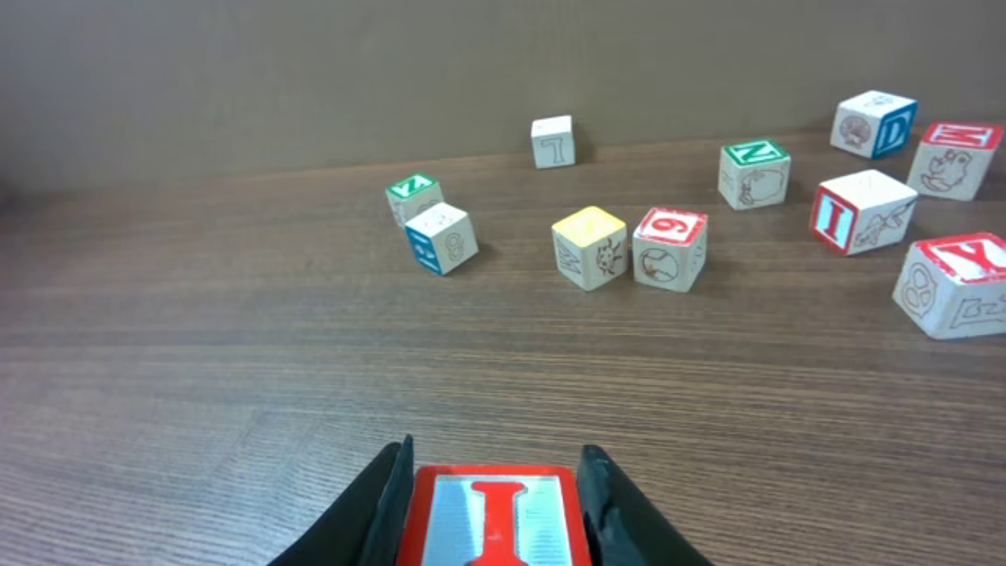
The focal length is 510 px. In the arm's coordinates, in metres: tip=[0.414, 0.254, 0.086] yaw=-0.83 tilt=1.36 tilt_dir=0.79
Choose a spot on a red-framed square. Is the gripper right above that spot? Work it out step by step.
Red-framed square: pixel (417, 524)
Spot straight below the gripper: (497, 469)
Gap right in the picture ~ -0.011 m
Gap up in the picture ~ -0.014 m
Picture right, in the arm's axes = (cos(yaw), sin(yaw)) = (cos(-0.83), sin(-0.83)) = (0.675, -0.738)
Picture up, in the arm's axes = (-sin(yaw), cos(yaw)) = (0.738, 0.675)
Move = gap right * picture right + gap up * picture up = -0.011 * (0.675, -0.738) + (-0.014) * (0.738, 0.675) = (-0.018, -0.001) m
Target = tip + move = (0.414, 0.254) + (-0.018, -0.001) = (0.396, 0.253) m
Length of the move = sqrt((-0.018)**2 + (-0.001)**2) = 0.018 m
Lined up (within 0.02 m)? 0.018 < 0.02, so yes
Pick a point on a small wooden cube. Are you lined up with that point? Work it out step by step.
Small wooden cube: pixel (951, 282)
Spot straight below the gripper: (497, 469)
Gap right in the picture ~ 0.169 m
Gap up in the picture ~ 0.108 m
Picture right, in the arm's axes = (cos(yaw), sin(yaw)) = (cos(-0.83), sin(-0.83)) = (0.675, -0.738)
Picture up, in the arm's axes = (-sin(yaw), cos(yaw)) = (0.738, 0.675)
Move = gap right * picture right + gap up * picture up = 0.169 * (0.675, -0.738) + 0.108 * (0.738, 0.675) = (0.194, -0.052) m
Target = tip + move = (0.414, 0.254) + (0.194, -0.052) = (0.608, 0.202) m
Length of the move = sqrt(0.194**2 + (-0.052)**2) = 0.201 m
Lined up (within 0.02 m)? 0.201 >= 0.02, so no
